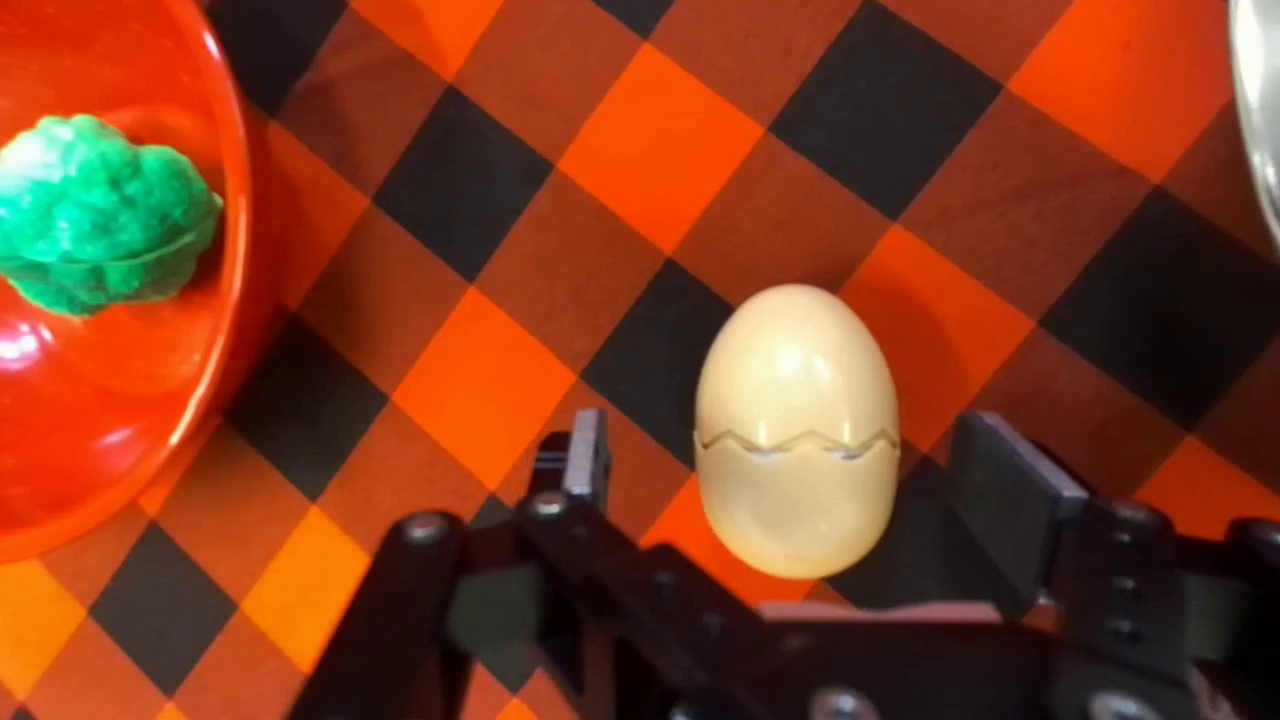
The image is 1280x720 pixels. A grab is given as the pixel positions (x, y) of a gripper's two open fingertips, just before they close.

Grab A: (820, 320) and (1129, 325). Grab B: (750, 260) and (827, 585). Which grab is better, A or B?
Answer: B

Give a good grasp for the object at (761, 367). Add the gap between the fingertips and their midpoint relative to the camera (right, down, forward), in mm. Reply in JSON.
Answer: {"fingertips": [[658, 457], [927, 385]], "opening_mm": 67, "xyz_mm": [36, 15, 179]}

